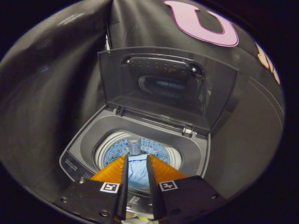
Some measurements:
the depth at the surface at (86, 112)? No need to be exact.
38 cm from the camera.
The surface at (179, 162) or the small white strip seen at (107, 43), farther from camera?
The small white strip seen at (107, 43), I'd say.
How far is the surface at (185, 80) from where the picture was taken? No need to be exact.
It's about 19 cm away.
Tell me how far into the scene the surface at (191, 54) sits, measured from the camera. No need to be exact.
Somewhere near 15 cm.
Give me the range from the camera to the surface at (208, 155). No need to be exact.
It's roughly 19 cm from the lens.
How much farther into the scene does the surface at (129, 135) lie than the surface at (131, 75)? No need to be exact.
The surface at (129, 135) is 12 cm farther back.
